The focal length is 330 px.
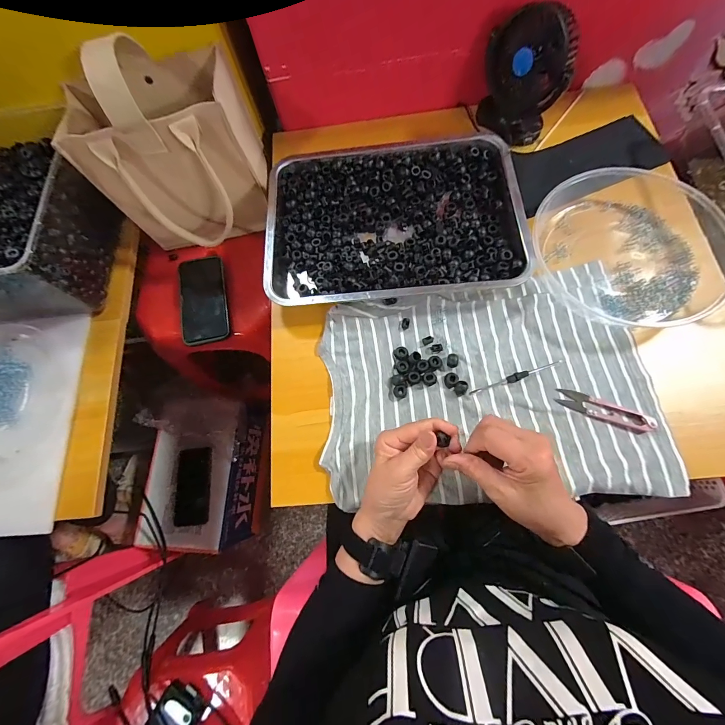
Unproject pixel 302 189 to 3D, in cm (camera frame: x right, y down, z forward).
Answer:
(-9.1, -26.1, 49.5)

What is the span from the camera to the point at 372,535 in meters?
0.341

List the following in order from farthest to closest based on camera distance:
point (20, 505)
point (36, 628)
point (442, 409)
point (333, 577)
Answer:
point (36, 628) > point (20, 505) > point (442, 409) > point (333, 577)

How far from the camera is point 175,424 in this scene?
80.3 centimetres

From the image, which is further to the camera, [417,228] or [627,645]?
[417,228]

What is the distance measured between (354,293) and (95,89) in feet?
1.226

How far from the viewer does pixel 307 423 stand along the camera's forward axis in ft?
1.389

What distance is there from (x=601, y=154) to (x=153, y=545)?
1.117 m

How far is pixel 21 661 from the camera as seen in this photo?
0.492 metres

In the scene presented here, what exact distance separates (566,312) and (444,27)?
0.450m

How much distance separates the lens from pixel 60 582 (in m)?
0.574

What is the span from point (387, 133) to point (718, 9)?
47.4cm

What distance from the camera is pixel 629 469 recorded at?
1.227ft

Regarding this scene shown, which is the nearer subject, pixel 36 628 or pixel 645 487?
pixel 645 487

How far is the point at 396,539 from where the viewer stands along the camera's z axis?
357 mm

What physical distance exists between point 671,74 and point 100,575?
1.347 m

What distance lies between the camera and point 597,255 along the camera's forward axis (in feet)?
1.473

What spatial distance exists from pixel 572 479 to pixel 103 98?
693 millimetres

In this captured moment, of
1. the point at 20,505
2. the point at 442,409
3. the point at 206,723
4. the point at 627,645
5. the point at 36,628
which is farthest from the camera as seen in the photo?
the point at 206,723

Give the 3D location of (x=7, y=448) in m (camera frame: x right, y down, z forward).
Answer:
(-0.522, 0.126, 0.476)

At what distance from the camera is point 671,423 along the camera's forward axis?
0.407 m

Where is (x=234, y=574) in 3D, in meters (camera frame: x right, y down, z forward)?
(-0.334, 0.552, 0.854)

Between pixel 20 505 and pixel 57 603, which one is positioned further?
pixel 57 603
